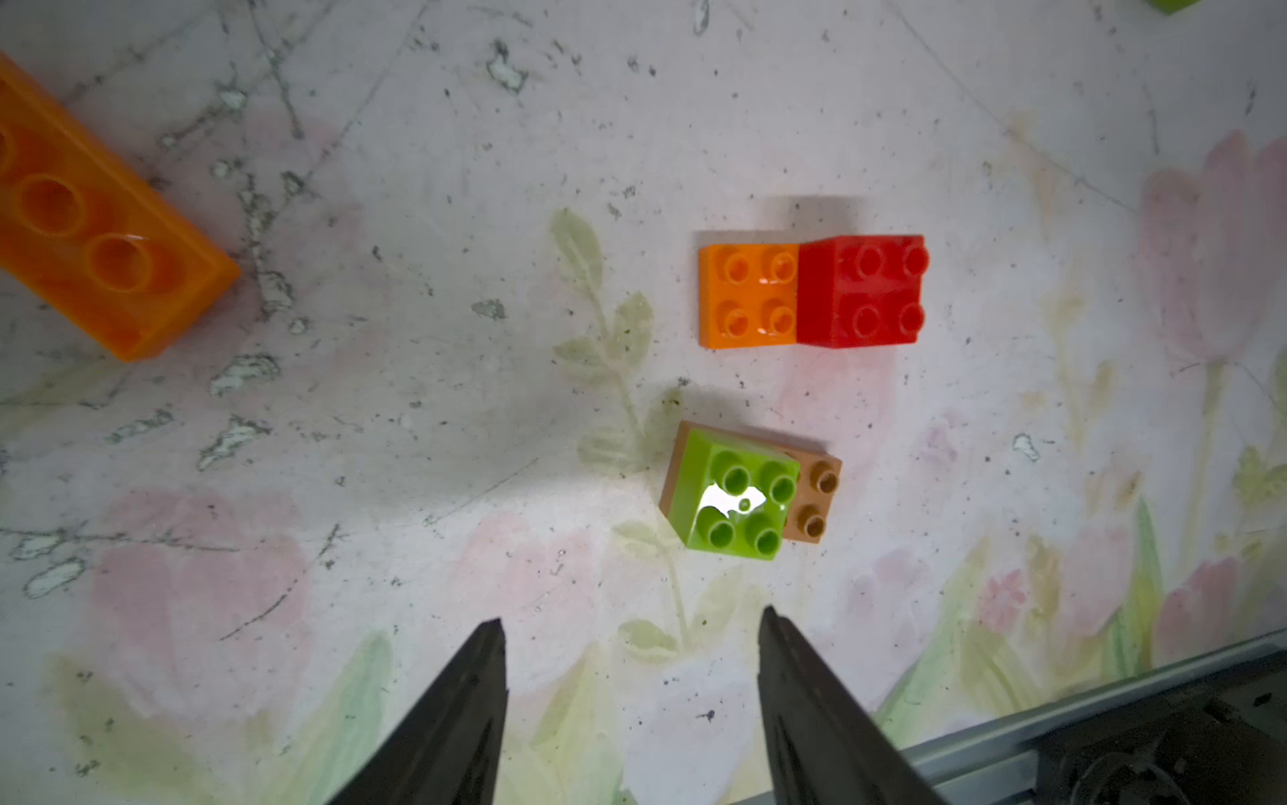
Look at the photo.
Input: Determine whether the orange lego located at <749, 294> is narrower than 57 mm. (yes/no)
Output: Yes
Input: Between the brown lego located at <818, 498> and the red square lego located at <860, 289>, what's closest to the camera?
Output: Looks like the red square lego.
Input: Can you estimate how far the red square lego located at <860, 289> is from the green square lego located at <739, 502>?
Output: Straight line: 71 mm.
